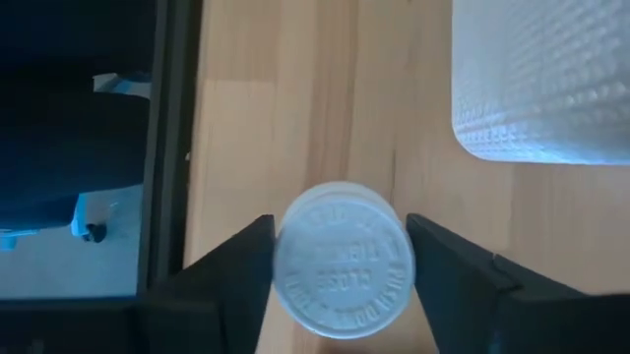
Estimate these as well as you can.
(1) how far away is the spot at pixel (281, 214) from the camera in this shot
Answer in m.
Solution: About 0.187 m
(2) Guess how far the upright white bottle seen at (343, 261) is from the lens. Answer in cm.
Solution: About 8.9 cm
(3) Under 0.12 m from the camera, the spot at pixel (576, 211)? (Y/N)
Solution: N
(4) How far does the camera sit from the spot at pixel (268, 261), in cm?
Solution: About 9.0 cm
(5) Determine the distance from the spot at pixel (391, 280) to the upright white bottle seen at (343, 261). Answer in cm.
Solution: About 1.4 cm
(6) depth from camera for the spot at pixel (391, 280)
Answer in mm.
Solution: About 89 mm
